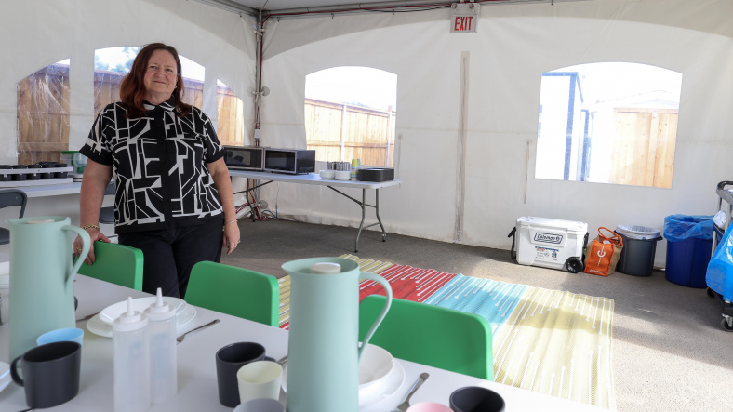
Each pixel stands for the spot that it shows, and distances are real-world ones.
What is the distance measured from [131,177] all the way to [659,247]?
4.55 meters

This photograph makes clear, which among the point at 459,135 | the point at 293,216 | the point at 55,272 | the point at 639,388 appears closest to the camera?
the point at 55,272

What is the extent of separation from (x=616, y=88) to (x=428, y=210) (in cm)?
217

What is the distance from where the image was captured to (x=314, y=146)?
20.7 feet

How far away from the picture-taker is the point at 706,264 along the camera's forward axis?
163 inches

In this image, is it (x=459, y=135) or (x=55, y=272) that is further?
(x=459, y=135)

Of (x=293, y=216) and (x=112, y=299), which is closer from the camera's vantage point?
(x=112, y=299)

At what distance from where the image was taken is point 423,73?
18.2 feet

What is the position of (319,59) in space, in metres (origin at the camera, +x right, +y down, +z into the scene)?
(-0.57, -1.75, 6.05)

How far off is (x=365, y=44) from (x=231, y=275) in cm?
470

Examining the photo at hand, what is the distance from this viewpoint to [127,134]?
183cm

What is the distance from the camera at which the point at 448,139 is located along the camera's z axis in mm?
5501

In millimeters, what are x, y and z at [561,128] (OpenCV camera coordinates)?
(1918, -766, 5146)

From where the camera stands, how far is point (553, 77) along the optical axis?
16.8ft

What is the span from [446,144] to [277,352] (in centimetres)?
466

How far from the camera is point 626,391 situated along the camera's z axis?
2.37 m

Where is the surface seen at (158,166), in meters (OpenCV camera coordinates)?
(-0.77, -0.14, 1.85)

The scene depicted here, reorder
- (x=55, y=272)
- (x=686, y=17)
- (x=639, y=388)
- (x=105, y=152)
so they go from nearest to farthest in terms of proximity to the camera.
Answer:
(x=55, y=272), (x=105, y=152), (x=639, y=388), (x=686, y=17)

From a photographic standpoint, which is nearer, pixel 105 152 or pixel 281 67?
pixel 105 152

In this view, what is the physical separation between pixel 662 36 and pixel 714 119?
84 centimetres

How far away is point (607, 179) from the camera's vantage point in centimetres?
504

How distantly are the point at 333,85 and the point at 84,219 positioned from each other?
15.0ft

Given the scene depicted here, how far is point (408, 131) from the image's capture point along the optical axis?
5.69 m
